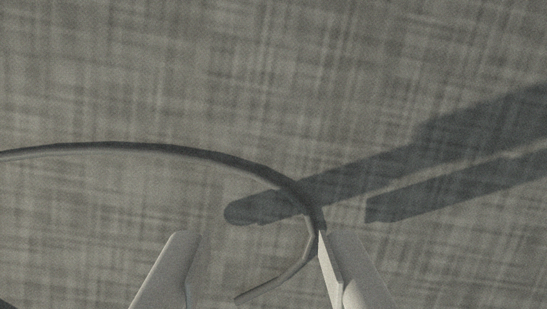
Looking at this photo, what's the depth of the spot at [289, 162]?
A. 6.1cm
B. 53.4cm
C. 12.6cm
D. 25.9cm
C
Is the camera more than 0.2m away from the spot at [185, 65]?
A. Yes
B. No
B
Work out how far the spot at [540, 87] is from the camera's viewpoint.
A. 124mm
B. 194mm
A
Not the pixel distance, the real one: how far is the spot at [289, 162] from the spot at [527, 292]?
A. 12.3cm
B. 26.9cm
A
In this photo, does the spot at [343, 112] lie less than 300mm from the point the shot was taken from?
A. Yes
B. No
A
